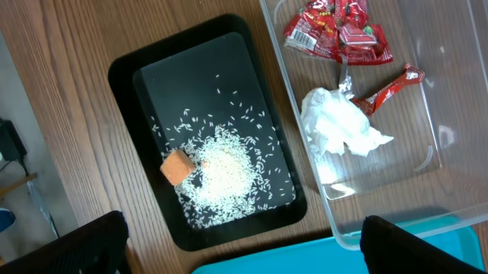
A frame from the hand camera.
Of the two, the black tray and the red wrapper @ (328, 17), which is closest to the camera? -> The red wrapper.
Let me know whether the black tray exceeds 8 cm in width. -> Yes.
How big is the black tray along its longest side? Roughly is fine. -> 28 cm.
